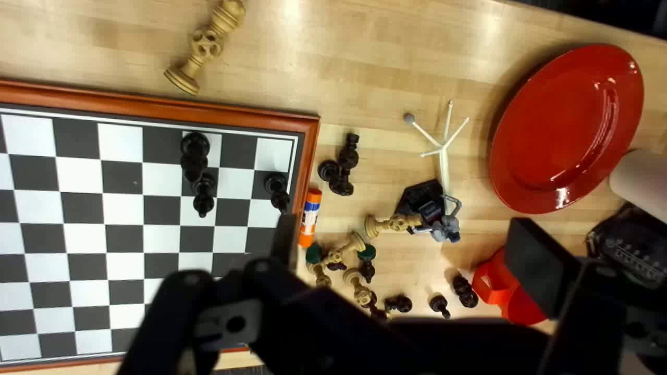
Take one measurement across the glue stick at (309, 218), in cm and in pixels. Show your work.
Physical size ≈ 8.3 cm
Edges: (304, 247), (315, 188)
Size in pixels = √((315 − 304)² + (247 − 188)²) = 60 px
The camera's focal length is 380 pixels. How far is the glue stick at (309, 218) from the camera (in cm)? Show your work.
Depth = focal length × physical size ÷ size in pixels = 380 × 8.3 ÷ 60 = 52.6 cm
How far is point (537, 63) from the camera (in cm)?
51.5
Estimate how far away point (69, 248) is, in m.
0.431
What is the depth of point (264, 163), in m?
0.448
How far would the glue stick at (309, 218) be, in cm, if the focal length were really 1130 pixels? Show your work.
Depth = focal length × physical size ÷ size in pixels = 1130 × 8.3 ÷ 60 = 156.3 cm
